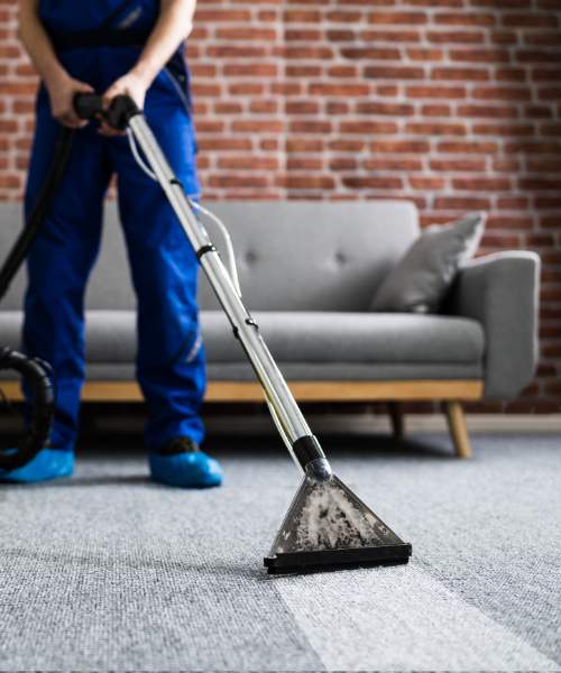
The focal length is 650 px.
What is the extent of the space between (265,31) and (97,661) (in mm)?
2633

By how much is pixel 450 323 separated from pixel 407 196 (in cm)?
105

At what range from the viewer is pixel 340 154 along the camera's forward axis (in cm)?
270

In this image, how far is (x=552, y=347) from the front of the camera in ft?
8.80

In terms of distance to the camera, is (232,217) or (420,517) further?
(232,217)

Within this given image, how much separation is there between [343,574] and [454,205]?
87.2 inches

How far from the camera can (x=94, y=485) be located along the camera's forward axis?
52.4 inches

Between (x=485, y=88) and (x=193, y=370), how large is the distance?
2008 mm

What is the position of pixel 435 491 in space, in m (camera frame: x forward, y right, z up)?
(1.27, 0.30, -0.30)

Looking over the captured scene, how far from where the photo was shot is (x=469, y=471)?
5.09 feet

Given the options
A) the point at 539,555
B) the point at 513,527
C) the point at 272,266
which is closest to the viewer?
the point at 539,555

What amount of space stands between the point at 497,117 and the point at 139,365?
6.64 feet

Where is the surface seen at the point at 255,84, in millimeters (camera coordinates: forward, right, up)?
(2678, -104, 1033)

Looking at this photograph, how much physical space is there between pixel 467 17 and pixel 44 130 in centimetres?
203

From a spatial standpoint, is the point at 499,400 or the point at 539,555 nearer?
the point at 539,555

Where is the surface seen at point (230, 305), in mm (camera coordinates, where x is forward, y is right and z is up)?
(916, -70, 43)

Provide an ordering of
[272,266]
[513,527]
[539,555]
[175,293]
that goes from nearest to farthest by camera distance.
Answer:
[539,555], [513,527], [175,293], [272,266]

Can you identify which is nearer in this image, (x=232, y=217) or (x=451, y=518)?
(x=451, y=518)

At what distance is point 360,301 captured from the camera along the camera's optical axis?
2344 mm

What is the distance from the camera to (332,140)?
270 cm

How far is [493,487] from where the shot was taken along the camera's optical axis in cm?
132

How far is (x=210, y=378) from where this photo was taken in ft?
5.84

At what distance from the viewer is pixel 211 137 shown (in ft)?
8.73
